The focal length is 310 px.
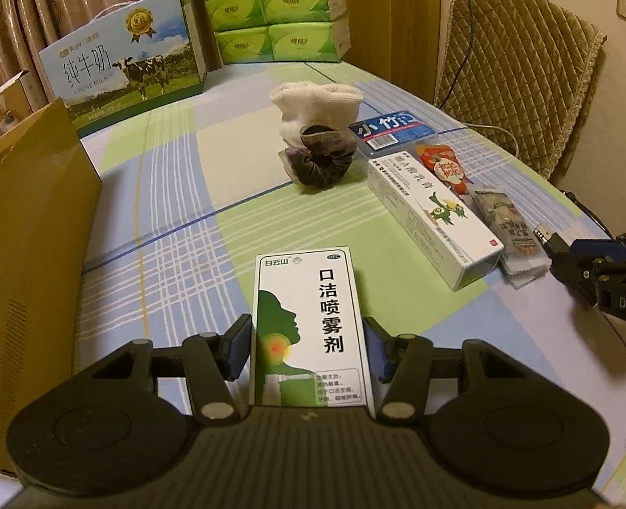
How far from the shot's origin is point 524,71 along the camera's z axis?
0.496 metres

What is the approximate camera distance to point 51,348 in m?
0.151

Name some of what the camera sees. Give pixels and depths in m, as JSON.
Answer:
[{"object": "spray box", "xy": [309, 328], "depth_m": 0.148}]

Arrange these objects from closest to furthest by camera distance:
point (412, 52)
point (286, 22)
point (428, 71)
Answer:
point (286, 22)
point (412, 52)
point (428, 71)

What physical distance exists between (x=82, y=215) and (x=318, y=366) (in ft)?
0.917

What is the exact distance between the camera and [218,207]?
0.266 metres

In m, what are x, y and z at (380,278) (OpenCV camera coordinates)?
(0.046, 0.016, 0.205)

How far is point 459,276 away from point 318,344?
0.333ft

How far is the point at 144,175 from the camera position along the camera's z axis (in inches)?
12.44

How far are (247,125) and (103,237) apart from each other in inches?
8.62

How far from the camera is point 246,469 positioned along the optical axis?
43 mm

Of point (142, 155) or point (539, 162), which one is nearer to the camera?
point (142, 155)

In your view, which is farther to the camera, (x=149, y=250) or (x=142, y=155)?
(x=142, y=155)

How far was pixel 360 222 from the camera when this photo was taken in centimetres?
24.0

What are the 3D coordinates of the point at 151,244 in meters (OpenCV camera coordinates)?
(-0.140, -0.008, 0.245)

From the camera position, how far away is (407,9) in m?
0.620

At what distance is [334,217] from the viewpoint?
245 mm

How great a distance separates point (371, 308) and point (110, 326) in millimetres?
190
